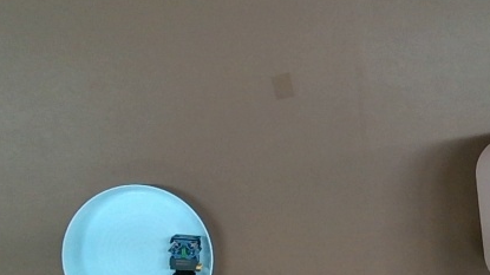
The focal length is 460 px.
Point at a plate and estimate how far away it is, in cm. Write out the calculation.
Pixel: (116, 243)
Edge pixels: (63, 257), (213, 257)
Span in the image = 213 − 63 = 150 px
True span ≈ 18.5 cm
Depth = focal length × true span / span in the image = 460 × 18.5 / 150 = 56.7 cm
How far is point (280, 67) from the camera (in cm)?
56.9
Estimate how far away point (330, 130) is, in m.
0.580
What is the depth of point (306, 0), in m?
0.561
